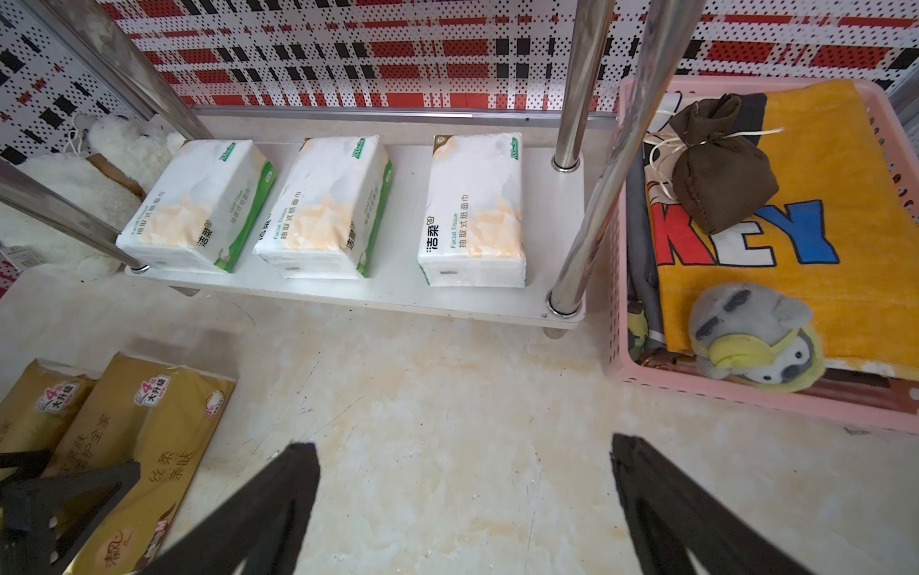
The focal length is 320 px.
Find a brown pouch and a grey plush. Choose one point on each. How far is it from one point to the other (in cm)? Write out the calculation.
Brown pouch: pixel (721, 170), depth ≈ 28.3 cm
Grey plush: pixel (750, 327), depth ≈ 21.7 cm
Offset across the image ≈ 12.6 cm
Depth offset = 28.3 - 21.7 = 6.6 cm
Total distance = sqrt(offset across the image^2 + depth offset^2) = sqrt(12.6^2 + 6.6^2) = 14.2 cm
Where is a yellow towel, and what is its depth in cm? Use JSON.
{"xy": [820, 298], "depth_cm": 25.7}
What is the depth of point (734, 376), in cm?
23.6
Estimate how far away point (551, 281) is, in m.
0.302
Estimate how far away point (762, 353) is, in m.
0.212
